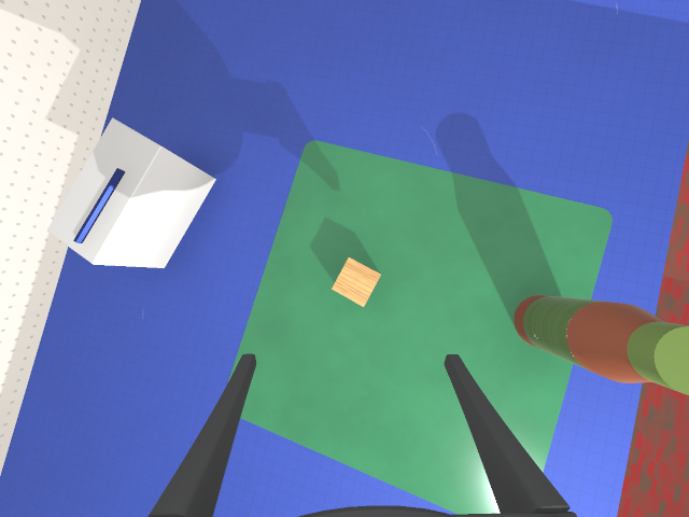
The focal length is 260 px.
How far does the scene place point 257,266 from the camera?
0.262 m

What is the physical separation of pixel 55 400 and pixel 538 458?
1.582 ft

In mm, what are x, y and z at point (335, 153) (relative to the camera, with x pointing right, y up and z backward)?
(-9, 105, -259)

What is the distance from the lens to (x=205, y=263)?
271mm

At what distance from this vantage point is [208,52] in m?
0.291

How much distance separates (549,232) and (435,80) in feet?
0.582

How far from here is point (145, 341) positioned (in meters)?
0.273

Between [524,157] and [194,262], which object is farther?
[194,262]

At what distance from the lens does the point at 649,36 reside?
0.227 m

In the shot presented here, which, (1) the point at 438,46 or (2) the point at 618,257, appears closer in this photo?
(2) the point at 618,257

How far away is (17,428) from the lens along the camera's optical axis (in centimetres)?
28.7

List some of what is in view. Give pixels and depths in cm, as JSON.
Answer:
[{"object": "bottle", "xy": [607, 339], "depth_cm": 13.7}, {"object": "block", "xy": [356, 281], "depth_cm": 21.5}, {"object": "box", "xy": [135, 205], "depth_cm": 21.3}]

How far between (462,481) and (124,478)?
0.330 metres

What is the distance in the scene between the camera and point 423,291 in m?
0.237

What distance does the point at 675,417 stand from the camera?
0.938 metres

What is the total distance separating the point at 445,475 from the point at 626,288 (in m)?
0.219

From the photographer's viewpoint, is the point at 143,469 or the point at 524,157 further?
the point at 143,469

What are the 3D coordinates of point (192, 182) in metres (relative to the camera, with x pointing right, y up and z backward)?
(-0.148, 0.074, -0.251)
